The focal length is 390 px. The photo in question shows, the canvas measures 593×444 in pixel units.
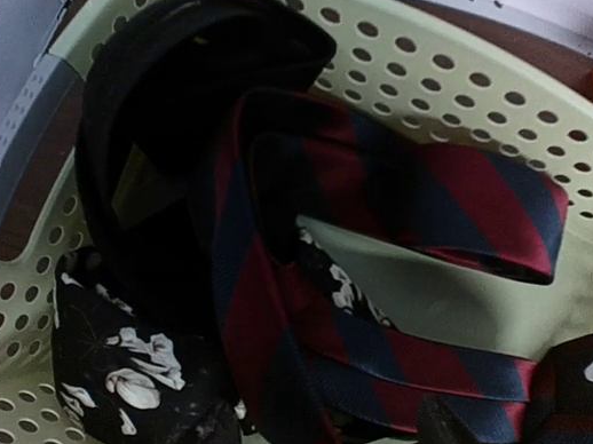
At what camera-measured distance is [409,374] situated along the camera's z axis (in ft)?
0.422

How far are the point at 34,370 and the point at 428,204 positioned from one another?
0.201m

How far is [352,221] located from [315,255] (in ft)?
0.094

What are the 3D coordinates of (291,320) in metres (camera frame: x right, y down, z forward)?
(-0.002, 0.029, 0.112)

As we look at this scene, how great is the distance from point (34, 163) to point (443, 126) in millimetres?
171

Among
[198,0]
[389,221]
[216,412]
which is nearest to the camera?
[216,412]

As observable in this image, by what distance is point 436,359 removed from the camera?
0.132 m

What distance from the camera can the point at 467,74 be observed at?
0.123 metres

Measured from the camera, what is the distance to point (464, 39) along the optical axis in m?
0.110

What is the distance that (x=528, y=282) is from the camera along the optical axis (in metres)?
0.152

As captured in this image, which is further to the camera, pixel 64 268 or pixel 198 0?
pixel 64 268

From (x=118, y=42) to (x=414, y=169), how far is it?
0.119 metres

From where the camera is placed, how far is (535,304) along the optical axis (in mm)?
169

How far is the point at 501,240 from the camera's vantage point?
0.126 m

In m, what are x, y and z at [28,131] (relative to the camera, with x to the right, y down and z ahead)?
(-0.098, -0.032, 0.115)

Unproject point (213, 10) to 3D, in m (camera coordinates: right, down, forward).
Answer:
(-0.026, -0.064, 0.104)

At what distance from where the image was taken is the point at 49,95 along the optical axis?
0.384ft

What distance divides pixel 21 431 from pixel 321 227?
162 millimetres

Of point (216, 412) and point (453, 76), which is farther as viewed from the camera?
point (453, 76)

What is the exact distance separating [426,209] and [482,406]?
0.265 feet

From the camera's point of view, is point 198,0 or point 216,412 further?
point 198,0

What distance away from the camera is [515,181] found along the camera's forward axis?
0.427 feet

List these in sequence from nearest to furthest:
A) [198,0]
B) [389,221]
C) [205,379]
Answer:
[198,0] → [205,379] → [389,221]
